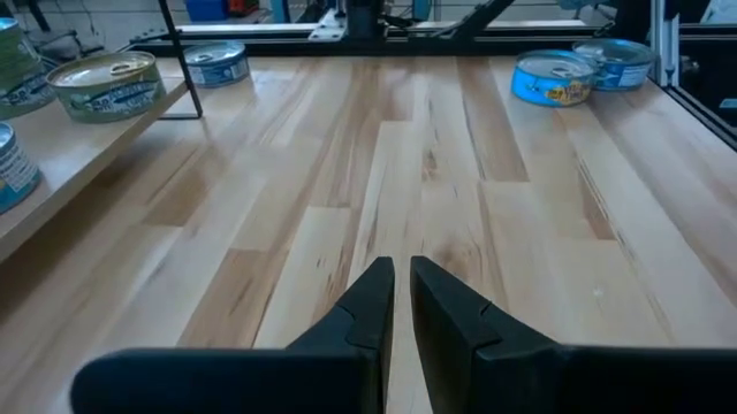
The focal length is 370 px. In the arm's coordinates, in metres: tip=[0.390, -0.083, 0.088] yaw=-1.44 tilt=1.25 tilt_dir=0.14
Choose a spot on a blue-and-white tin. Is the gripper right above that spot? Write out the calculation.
Blue-and-white tin: at (19, 170)
Going straight down, the gripper lands: below the picture
Gap right in the picture: about -0.237 m
Gap up in the picture: about 0.128 m
Picture right, in the arm's axes = (cos(yaw), sin(yaw)) = (cos(-1.44), sin(-1.44)) = (0.130, -0.991)
Picture up, in the arm's axes = (-sin(yaw), cos(yaw)) = (0.991, 0.130)
Move = gap right * picture right + gap up * picture up = -0.237 * (0.130, -0.991) + 0.128 * (0.991, 0.130) = (0.096, 0.252) m
Goal = tip + move = (0.390, -0.083) + (0.096, 0.252) = (0.486, 0.169) m
Distance to move = sqrt(0.096^2 + 0.252^2) = 0.270 m
Lined up (within 0.02 m)? 0.270 >= 0.02, so no
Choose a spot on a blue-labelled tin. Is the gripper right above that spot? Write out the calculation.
Blue-labelled tin: at (554, 73)
Going straight down, the gripper lands: below the picture
Gap right in the picture: about 0.183 m
Gap up in the picture: about 0.327 m
Picture right, in the arm's axes = (cos(yaw), sin(yaw)) = (cos(-1.44), sin(-1.44)) = (0.130, -0.991)
Picture up, in the arm's axes = (-sin(yaw), cos(yaw)) = (0.991, 0.130)
Move = gap right * picture right + gap up * picture up = 0.183 * (0.130, -0.991) + 0.327 * (0.991, 0.130) = (0.348, -0.139) m
Goal = tip + move = (0.390, -0.083) + (0.348, -0.139) = (0.738, -0.222) m
Distance to move = sqrt(0.348^2 + (-0.139)^2) = 0.375 m
Lined up (within 0.02 m)? 0.375 >= 0.02, so no
